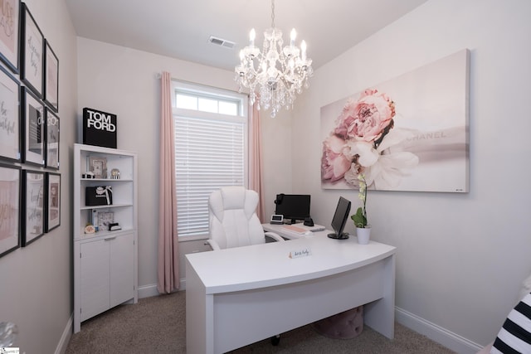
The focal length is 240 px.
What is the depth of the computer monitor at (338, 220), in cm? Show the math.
Endpoints: (347, 199), (336, 239)
Real size: about 38.5 cm
Size in pixels = sqrt((347 - 336)^2 + (239 - 199)^2) = 41 px
Distance = focal length * real size / size in pixels = 240 * 38.5 / 41 = 225.4 cm
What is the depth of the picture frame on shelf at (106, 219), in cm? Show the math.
Endpoints: (106, 211), (106, 230)
Real size: about 21.2 cm
Size in pixels = 230 - 211 = 19 px
Distance = focal length * real size / size in pixels = 240 * 21.2 / 19 = 267.8 cm
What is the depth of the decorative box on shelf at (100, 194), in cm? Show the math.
Endpoints: (85, 195), (112, 195)
Real size: about 28.2 cm
Size in pixels = 112 - 85 = 27 px
Distance = focal length * real size / size in pixels = 240 * 28.2 / 27 = 250.7 cm
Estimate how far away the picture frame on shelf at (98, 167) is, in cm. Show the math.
Endpoints: (98, 156), (98, 178)
Real size: about 23.9 cm
Size in pixels = 178 - 156 = 22 px
Distance = focal length * real size / size in pixels = 240 * 23.9 / 22 = 260.7 cm
